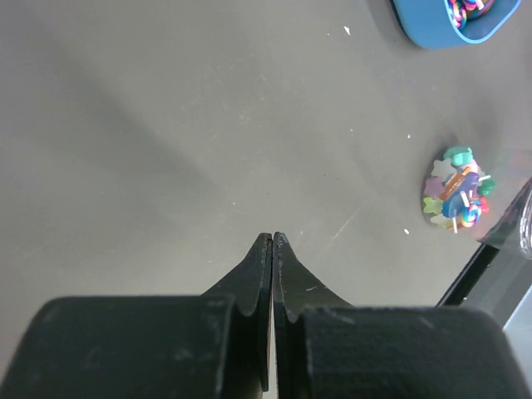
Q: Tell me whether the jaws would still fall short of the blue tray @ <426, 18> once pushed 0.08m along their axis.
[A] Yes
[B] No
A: [A]
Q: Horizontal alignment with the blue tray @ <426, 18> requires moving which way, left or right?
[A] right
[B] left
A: [A]
